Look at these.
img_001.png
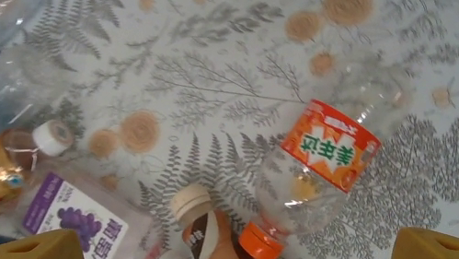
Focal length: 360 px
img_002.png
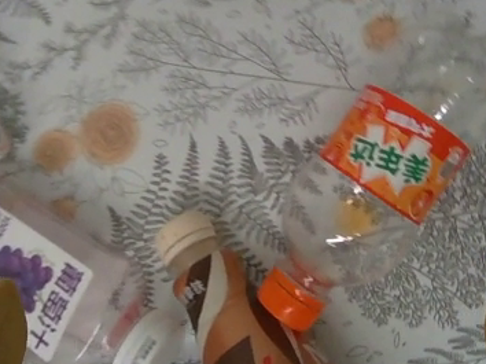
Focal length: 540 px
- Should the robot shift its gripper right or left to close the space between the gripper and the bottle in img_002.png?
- Right
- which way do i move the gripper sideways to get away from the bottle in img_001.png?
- Left
